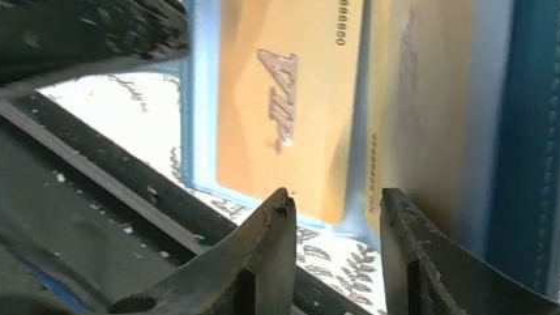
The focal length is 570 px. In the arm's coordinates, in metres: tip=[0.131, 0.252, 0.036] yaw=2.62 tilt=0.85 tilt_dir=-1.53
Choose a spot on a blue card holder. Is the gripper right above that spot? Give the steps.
Blue card holder: pixel (513, 237)
Where the gripper would land: (371, 184)
Error right in the picture ~ 0.048 m
Error up in the picture ~ 0.001 m
Picture right, in the arm's axes = (cos(yaw), sin(yaw)) = (cos(2.62), sin(2.62)) = (-0.867, 0.498)
Picture up, in the arm's axes = (-sin(yaw), cos(yaw)) = (-0.498, -0.867)
Move = error right * picture right + error up * picture up = 0.048 * (-0.867, 0.498) + 0.001 * (-0.498, -0.867) = (-0.042, 0.023) m
New position = tip + move = (0.131, 0.252) + (-0.042, 0.023) = (0.089, 0.275) m
Distance to move = sqrt((-0.042)**2 + 0.023**2) = 0.048 m
Lined up (within 0.02 m)? 0.048 >= 0.02, so no
